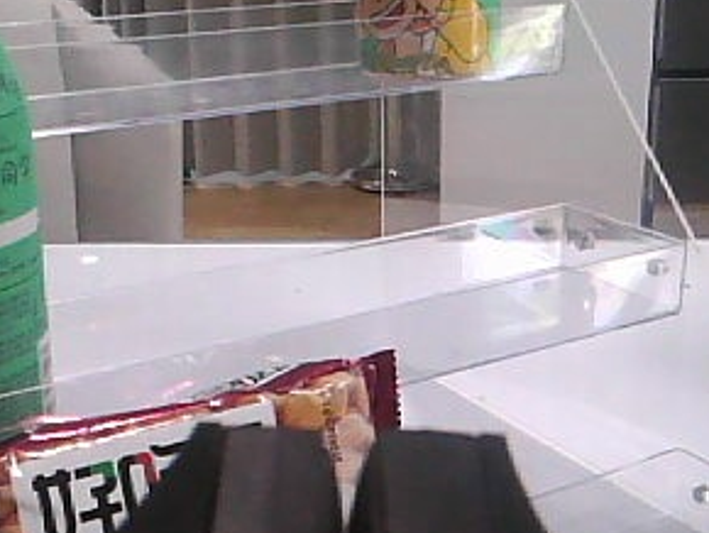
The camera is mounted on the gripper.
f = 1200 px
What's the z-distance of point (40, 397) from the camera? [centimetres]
About 36.4 centimetres
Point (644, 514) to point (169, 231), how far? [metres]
About 1.258 metres
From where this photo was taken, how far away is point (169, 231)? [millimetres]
About 1725 millimetres
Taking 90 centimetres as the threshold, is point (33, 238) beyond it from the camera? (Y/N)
N
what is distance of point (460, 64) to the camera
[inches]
About 20.0 inches
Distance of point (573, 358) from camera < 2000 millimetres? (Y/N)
Y
